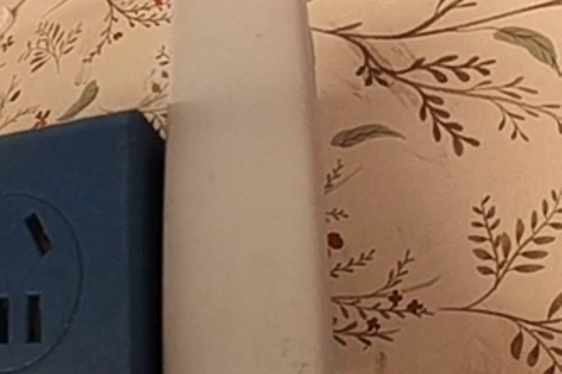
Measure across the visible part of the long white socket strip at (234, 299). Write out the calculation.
Actual span ≈ 2.5 cm
Edges: (164, 302), (325, 297)
Span in pixels = √((325 − 164)² + (302 − 297)²) = 161 px
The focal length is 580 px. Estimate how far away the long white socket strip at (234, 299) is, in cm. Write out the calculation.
Depth = focal length × actual span / span in pixels = 580 × 2.5 / 161 = 9.0 cm
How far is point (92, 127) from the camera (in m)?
0.093
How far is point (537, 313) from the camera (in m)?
0.142
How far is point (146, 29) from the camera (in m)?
0.261
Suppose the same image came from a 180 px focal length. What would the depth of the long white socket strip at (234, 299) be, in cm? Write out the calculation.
Depth = focal length × actual span / span in pixels = 180 × 2.5 / 161 = 2.8 cm
